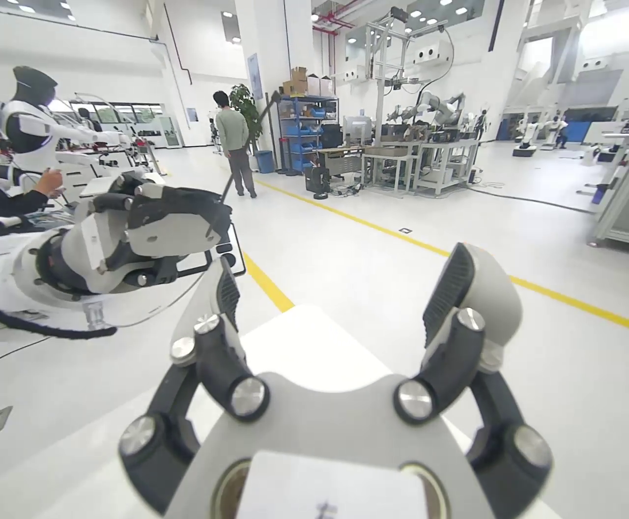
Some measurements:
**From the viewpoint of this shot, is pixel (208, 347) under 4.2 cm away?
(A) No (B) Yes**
A

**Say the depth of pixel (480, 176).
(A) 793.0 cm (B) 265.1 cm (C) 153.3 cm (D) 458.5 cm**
D

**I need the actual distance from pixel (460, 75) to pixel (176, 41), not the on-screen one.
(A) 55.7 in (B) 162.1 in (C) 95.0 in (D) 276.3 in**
D

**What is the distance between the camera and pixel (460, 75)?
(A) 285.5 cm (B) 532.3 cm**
B

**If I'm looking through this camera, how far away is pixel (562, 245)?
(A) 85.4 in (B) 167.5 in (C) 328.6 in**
A

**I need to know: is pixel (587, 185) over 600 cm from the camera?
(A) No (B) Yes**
A

